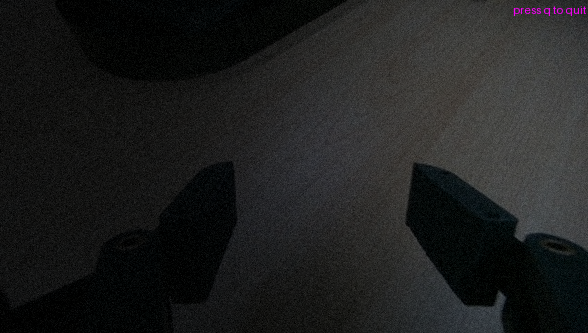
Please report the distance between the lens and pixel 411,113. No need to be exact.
About 19 cm.

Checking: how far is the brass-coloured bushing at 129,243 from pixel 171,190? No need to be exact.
About 9 cm.

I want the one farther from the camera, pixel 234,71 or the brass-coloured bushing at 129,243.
Pixel 234,71.

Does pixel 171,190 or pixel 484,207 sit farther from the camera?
Pixel 171,190.

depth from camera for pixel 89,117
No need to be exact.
About 18 cm.

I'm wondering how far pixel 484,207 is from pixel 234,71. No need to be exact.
About 18 cm.

